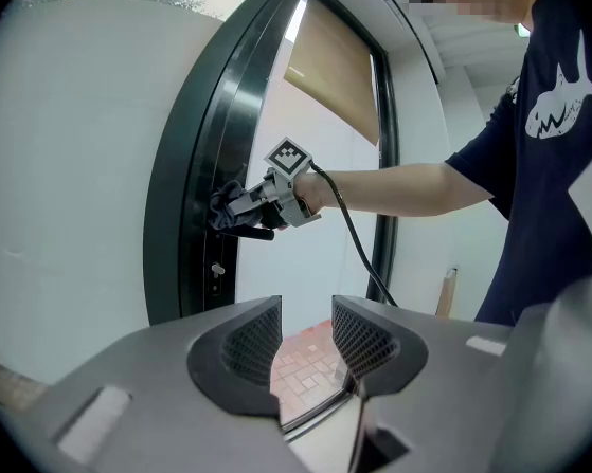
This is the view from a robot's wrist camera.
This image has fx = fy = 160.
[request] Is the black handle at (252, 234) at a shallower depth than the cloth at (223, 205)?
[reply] Nope
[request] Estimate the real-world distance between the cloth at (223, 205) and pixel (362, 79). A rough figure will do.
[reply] Approx. 96 centimeters
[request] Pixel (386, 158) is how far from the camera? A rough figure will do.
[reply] Approx. 77 centimeters
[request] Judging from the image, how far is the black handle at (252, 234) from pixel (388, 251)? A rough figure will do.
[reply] Approx. 78 centimeters
